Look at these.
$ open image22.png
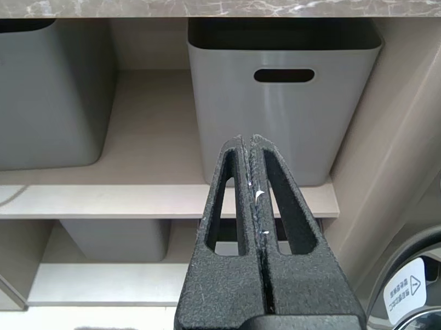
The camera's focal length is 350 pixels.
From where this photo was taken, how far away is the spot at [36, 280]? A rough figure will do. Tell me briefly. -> 963 mm from the camera.
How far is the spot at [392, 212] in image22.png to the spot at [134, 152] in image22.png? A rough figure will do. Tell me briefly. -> The distance is about 485 mm.
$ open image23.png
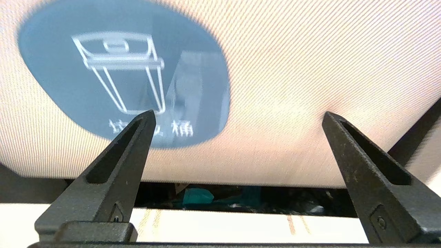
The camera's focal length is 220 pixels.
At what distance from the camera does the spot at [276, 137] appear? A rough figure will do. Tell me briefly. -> It's about 164 mm away.
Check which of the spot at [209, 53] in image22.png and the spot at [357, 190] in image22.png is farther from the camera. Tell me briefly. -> That's the spot at [357, 190] in image22.png.
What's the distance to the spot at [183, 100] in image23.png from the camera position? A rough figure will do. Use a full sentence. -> The camera is 141 mm from the spot at [183, 100] in image23.png.
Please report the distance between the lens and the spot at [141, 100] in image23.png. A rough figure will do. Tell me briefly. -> I'd say 139 mm.
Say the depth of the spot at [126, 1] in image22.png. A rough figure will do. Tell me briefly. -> About 299 mm from the camera.
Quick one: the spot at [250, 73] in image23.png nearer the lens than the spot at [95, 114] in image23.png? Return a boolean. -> true
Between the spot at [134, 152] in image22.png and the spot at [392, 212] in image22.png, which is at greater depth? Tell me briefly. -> The spot at [134, 152] in image22.png is deeper.
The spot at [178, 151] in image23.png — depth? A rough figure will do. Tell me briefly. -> I'd estimate 172 mm.
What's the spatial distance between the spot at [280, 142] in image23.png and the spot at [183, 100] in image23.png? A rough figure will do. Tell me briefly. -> Around 78 mm.
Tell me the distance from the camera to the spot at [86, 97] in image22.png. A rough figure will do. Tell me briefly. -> 622 mm.
